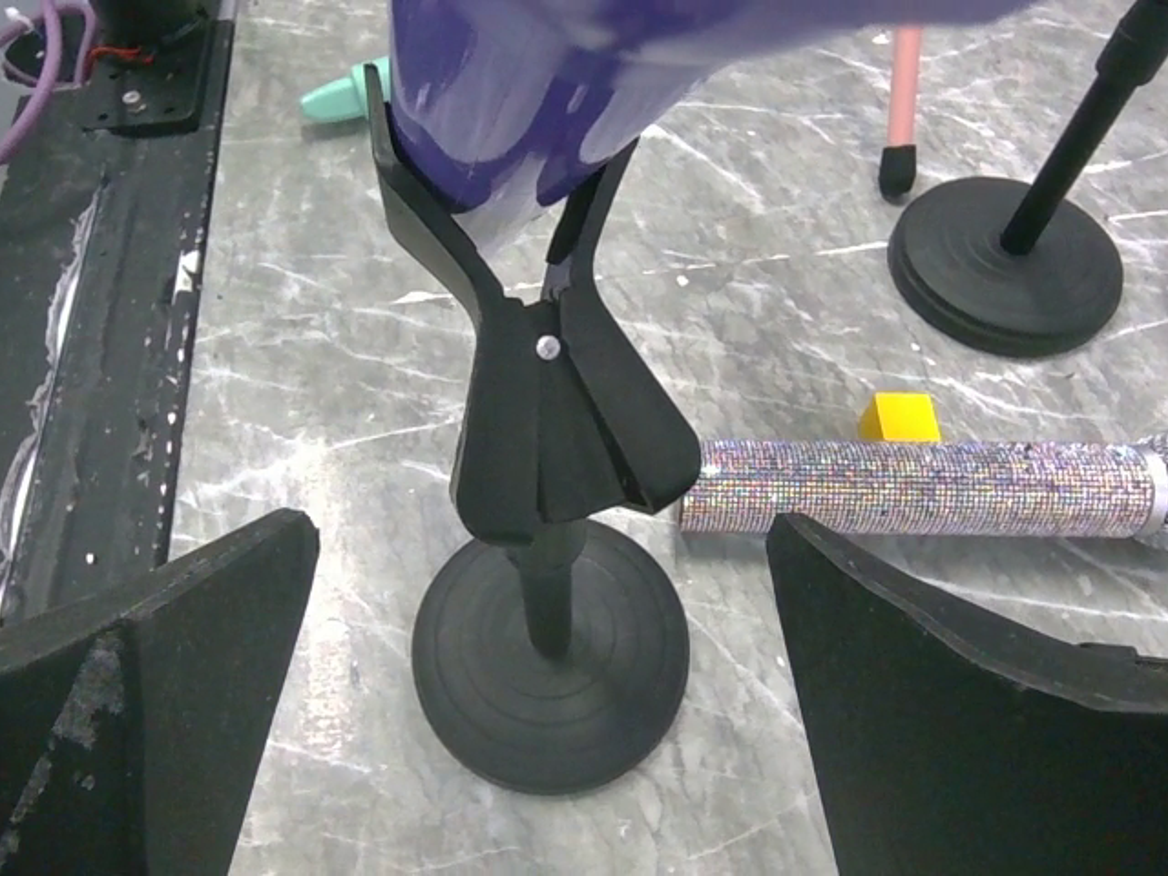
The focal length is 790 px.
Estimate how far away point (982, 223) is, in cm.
41.5
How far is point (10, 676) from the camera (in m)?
0.07
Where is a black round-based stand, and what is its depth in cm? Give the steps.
Position in the image: (548, 637)
Edge pixels: (416, 686), (687, 637)
Size in pixels = √((687 − 416)² + (686 − 637)²) = 275 px
Physical size ≈ 10.9 cm
Depth = focal length × physical size ÷ size in pixels = 790 × 10.9 ÷ 275 = 31.3 cm
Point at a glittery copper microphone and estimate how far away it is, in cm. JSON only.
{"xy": [1167, 491], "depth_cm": 30.7}
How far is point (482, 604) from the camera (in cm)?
32.5
